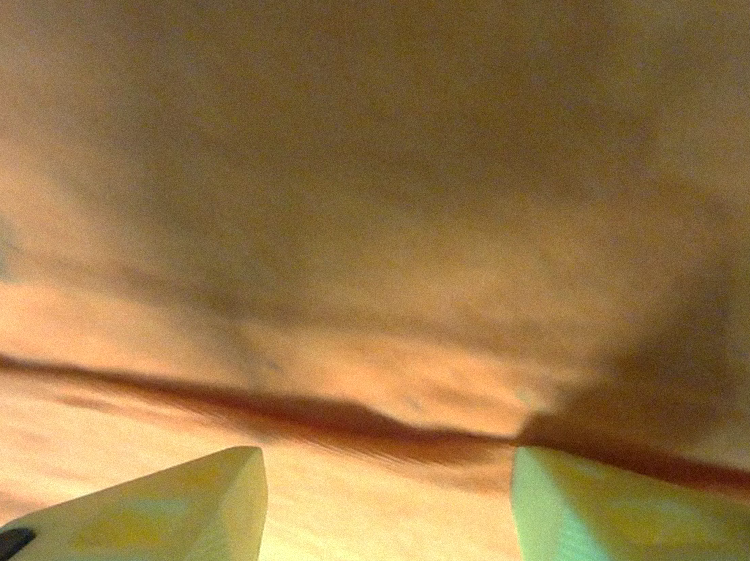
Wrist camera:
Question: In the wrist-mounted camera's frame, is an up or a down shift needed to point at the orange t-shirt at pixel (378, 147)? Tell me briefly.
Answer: Direction: up.

